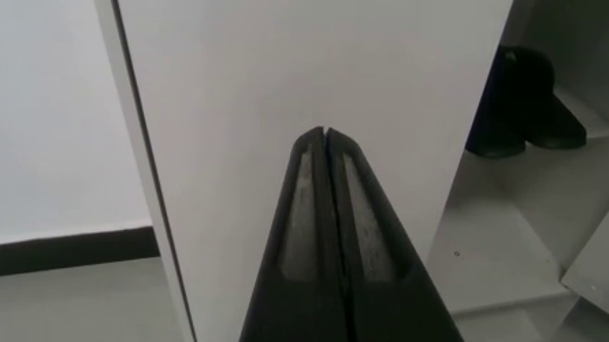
Input: Say which is more distant from the camera: pixel (550, 78) or pixel (153, 66).
Output: Pixel (550, 78)
Input: If I drew a straight line from pixel (153, 66) to pixel (549, 55), how long would it be?
Output: 543 mm
Input: What's the length of the vector from pixel (6, 308) to pixel (557, 263)?
Output: 813 mm
Input: Is it more than 900 mm from the camera to pixel (535, 152)?
Output: No
Input: please estimate depth for pixel (557, 263)
Output: 617 mm
Input: Roughly how far is pixel (550, 78) from pixel (535, 152) in the actual scene?
Output: 143 mm
Input: Tell me if pixel (549, 55) is nearer to the camera than 1000 mm.
Output: Yes
Input: Give the depth of pixel (6, 308) relative to the camera.
Output: 670 mm
